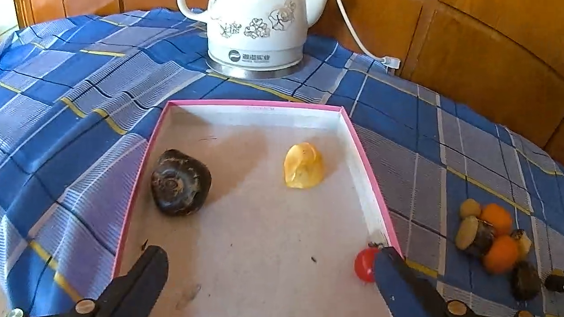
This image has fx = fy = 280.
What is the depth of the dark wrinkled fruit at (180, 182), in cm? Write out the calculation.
Real size: about 4.8 cm
Opposite edges: (165, 214), (192, 157)
Size in pixels = sqrt((192 - 165)^2 + (214 - 157)^2) = 63 px
Distance = focal length * real size / size in pixels = 280 * 4.8 / 63 = 21.3 cm
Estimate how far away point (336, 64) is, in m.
0.449
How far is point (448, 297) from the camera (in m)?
0.182
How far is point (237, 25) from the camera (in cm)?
32.5
